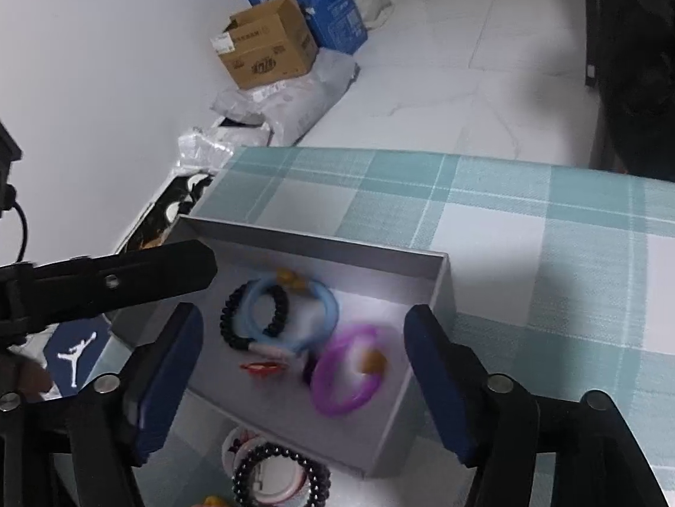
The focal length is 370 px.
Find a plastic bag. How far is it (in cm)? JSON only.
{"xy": [290, 106], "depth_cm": 102.4}
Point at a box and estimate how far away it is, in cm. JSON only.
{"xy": [267, 42], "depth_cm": 99.5}
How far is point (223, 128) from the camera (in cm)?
111.7
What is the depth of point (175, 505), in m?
0.166
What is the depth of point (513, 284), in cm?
18.0
